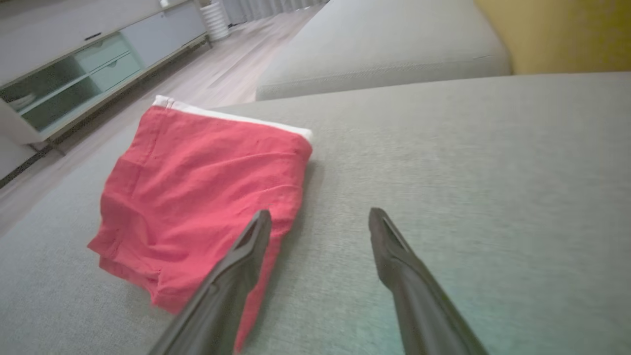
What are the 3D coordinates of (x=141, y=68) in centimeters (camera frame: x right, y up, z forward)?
(-149.7, 110.6, 203.2)

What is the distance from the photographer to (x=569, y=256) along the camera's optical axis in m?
0.131

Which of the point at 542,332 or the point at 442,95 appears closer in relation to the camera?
the point at 542,332

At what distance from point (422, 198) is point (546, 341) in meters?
0.103

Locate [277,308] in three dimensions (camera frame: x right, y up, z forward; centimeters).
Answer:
(-2.5, -7.2, 15.7)

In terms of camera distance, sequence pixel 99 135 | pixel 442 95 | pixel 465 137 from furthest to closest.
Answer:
pixel 99 135, pixel 442 95, pixel 465 137

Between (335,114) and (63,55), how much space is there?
230.6cm

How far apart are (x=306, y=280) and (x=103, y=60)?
2500 millimetres

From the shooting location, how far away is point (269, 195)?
0.580 feet

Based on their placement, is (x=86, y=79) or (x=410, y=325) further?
(x=86, y=79)

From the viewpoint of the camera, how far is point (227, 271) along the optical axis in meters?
0.076

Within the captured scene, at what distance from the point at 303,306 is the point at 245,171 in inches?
4.21

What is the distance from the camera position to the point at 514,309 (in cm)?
12.3

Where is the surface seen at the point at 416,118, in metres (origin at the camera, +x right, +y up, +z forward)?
(0.105, 0.083, 0.253)

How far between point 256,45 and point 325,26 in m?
2.015

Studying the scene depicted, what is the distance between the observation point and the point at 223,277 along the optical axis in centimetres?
7.3

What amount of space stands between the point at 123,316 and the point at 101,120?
2.451 metres

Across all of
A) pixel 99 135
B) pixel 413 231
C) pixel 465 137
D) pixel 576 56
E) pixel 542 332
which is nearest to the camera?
pixel 542 332

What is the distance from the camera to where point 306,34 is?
68.4 cm

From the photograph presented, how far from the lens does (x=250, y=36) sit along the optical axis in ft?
8.918

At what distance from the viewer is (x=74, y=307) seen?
208 millimetres

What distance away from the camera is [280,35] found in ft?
7.747
